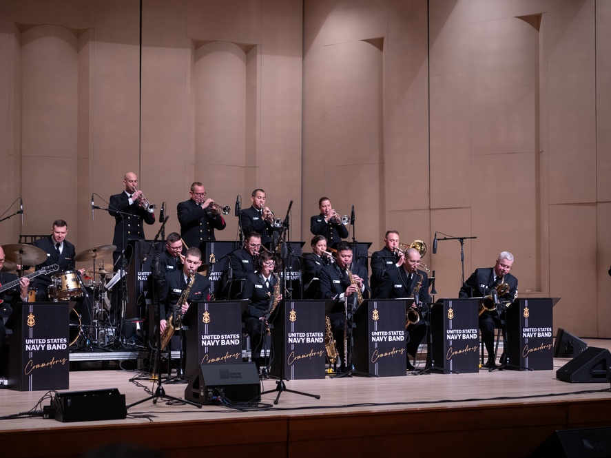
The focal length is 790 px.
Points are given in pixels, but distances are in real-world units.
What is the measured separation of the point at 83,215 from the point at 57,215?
1.22 ft

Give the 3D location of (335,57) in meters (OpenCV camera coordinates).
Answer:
(0.49, -2.77, 12.67)

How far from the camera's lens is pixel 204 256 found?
29.7 feet

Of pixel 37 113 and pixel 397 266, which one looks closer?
pixel 397 266

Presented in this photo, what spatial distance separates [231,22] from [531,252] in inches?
232

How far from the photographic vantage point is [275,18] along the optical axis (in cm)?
1287

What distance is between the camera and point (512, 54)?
11.4 metres

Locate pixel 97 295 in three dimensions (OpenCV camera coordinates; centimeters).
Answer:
(-229, 73, 867)

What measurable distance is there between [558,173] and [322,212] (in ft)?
12.3

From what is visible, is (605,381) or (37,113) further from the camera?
(37,113)

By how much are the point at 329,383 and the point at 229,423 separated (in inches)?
91.4

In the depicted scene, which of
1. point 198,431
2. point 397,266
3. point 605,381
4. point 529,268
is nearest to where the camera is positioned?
point 198,431

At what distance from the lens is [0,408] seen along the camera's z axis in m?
5.44

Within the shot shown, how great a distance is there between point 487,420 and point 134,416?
2.29m

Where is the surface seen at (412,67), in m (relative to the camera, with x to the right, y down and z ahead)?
(1.66, -2.49, 12.12)

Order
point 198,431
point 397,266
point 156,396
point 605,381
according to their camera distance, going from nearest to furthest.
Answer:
point 198,431 < point 156,396 < point 605,381 < point 397,266

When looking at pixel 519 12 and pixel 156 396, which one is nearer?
pixel 156 396

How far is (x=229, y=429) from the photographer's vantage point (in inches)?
185

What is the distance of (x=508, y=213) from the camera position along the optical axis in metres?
11.4

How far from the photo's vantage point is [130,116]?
39.0 feet

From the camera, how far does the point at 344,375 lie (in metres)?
7.54

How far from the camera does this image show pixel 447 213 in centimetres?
1175

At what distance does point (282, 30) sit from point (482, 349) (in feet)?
22.2
